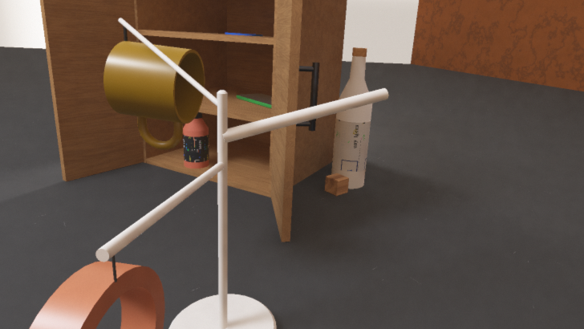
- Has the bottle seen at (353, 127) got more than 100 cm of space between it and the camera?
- no
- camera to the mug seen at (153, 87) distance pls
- approx. 39.3 cm
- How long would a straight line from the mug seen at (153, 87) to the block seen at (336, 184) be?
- approx. 48.7 cm
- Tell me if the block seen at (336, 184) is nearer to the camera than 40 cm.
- no
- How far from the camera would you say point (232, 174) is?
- approx. 87.5 cm
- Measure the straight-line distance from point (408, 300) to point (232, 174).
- approx. 49.5 cm
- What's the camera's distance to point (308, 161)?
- approx. 90.2 cm
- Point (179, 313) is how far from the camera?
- approx. 46.3 cm
